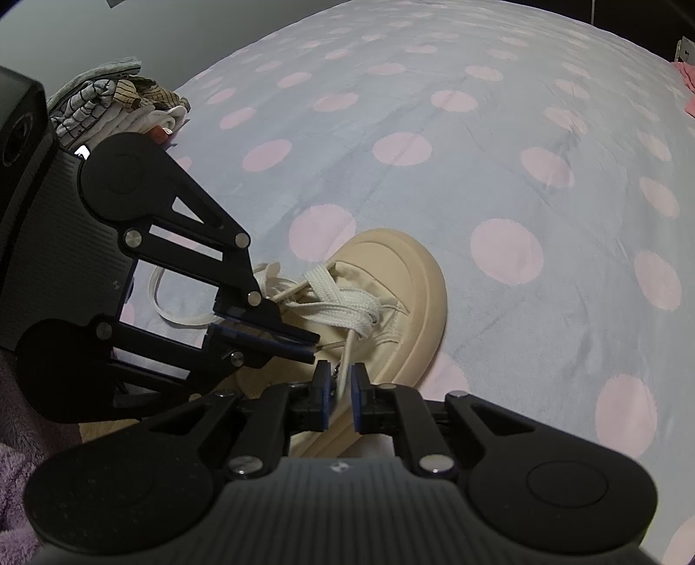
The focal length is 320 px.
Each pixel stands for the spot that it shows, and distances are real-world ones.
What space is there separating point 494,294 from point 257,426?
9.30 inches

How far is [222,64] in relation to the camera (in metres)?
0.805

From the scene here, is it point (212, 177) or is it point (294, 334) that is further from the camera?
point (212, 177)

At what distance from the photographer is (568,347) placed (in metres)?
0.216

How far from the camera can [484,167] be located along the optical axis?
0.327 metres

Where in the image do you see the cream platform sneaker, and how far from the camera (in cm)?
[391,294], 21.6 cm

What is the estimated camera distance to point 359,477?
0.052m

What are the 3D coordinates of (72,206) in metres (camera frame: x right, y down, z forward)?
(-0.108, -0.036, 0.094)

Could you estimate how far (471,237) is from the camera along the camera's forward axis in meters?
0.286

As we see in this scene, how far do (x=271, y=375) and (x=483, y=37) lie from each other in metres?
0.866

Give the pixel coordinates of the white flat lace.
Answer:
[347, 304]

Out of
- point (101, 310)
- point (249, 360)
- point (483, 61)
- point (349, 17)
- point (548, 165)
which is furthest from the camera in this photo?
point (349, 17)

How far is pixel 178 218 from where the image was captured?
0.418ft

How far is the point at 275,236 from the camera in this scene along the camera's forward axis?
1.112 feet

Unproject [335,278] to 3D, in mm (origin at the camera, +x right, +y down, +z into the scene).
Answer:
(-5, -12, 236)

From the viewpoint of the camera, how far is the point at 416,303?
0.703 ft

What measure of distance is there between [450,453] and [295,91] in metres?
0.629

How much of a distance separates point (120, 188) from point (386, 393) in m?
0.134

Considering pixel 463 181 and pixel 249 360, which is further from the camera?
pixel 463 181
